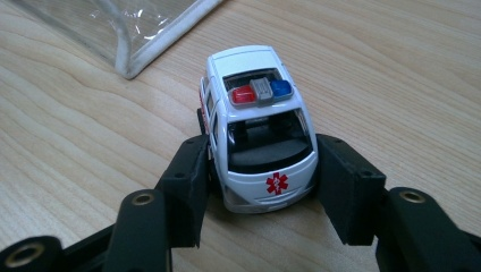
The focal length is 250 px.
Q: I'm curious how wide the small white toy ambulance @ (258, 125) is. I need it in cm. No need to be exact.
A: 3 cm
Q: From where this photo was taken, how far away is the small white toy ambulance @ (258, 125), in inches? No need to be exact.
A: 3 in
